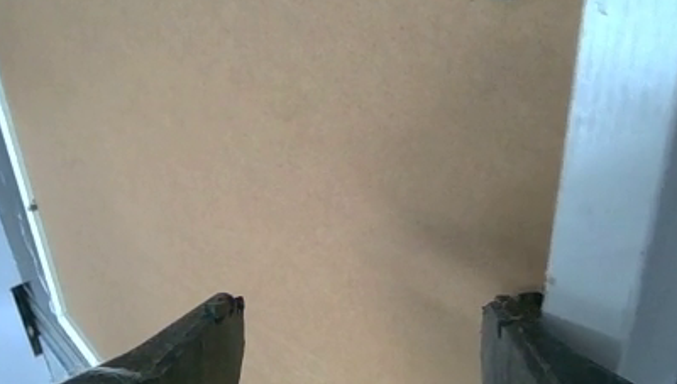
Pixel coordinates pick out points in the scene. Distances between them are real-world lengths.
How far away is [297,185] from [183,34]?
0.066 m

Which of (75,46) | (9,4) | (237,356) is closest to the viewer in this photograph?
(237,356)

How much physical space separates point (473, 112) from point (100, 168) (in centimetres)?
25.3

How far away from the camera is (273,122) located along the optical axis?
0.212 meters

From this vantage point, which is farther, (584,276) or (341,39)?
(341,39)

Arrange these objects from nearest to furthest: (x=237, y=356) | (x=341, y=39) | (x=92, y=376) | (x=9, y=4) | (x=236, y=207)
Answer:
(x=92, y=376) → (x=237, y=356) → (x=341, y=39) → (x=236, y=207) → (x=9, y=4)

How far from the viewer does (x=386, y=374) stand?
0.674 feet

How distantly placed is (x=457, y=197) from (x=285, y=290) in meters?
0.098

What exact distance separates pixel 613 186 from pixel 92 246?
0.354m

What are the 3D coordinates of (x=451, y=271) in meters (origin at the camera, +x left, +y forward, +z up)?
(-0.026, 0.168, -0.018)

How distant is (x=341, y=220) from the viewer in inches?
7.86

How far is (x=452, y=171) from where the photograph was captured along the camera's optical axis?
15.6 centimetres

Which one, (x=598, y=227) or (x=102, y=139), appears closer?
(x=598, y=227)

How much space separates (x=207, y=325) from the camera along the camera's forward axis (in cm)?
12.2

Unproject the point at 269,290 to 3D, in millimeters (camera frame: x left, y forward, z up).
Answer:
(23, 250, -33)

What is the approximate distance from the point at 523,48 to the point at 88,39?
0.738 feet

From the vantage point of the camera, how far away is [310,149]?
19.9cm

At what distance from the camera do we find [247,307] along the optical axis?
268 millimetres

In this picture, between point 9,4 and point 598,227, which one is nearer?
point 598,227

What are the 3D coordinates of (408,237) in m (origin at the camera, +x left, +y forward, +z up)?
(-0.017, 0.177, -0.011)

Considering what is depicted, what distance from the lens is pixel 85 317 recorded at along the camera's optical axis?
1.634ft

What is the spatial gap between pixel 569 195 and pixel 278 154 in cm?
10.9

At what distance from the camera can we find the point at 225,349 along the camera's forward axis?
13.4 cm
